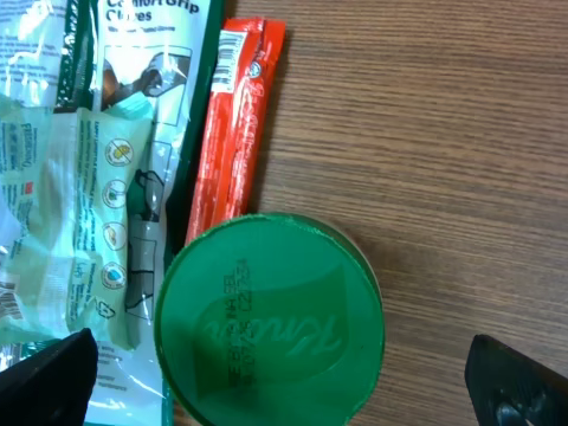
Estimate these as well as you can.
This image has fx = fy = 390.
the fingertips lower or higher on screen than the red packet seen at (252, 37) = lower
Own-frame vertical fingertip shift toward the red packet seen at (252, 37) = up
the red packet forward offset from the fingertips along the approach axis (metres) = 0.13
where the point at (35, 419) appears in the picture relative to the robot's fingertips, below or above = below
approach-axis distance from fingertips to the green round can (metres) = 0.01
